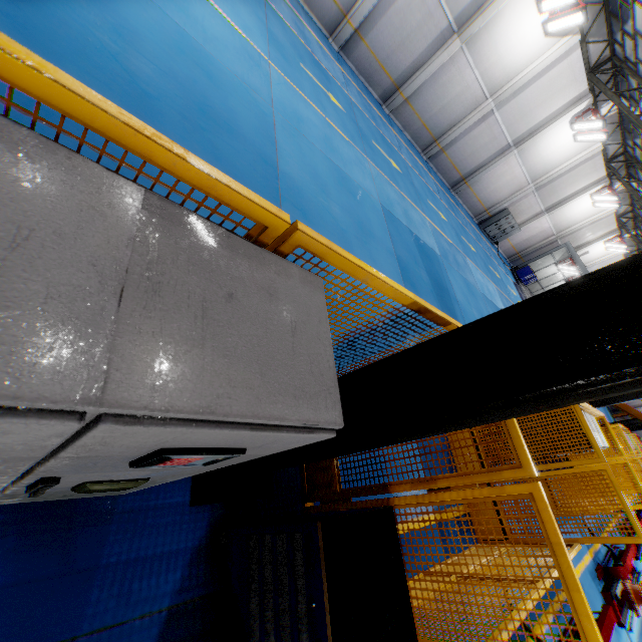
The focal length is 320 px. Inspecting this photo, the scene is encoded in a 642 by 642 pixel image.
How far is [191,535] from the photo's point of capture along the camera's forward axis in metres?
2.54

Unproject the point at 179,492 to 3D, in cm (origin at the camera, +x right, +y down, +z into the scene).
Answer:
(-115, 139, 260)

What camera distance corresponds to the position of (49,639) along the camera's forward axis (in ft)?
6.00

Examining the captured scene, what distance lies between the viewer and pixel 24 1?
11.5 ft

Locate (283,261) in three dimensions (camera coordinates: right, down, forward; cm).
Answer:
(-14, -22, 117)

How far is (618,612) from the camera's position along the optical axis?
912 centimetres

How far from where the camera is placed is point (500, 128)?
18.4 metres

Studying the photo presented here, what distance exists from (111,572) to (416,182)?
16.1 m

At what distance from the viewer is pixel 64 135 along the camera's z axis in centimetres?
318

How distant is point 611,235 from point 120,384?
3832 cm

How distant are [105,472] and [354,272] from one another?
1.26m

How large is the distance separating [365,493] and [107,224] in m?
2.93

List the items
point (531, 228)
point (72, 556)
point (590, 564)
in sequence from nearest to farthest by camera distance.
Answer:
point (72, 556)
point (590, 564)
point (531, 228)

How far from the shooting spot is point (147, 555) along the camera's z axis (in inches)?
90.4

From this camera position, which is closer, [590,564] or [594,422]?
[594,422]

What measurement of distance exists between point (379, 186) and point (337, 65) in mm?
6823

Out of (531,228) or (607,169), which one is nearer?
(607,169)

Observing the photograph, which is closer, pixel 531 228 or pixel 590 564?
pixel 590 564

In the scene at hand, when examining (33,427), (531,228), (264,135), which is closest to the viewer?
(33,427)

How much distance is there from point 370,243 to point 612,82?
58.3ft

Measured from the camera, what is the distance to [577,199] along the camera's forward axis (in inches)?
932

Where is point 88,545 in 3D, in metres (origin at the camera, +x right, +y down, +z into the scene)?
(-1.52, 1.47, 2.10)

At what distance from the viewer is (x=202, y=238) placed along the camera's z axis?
936mm
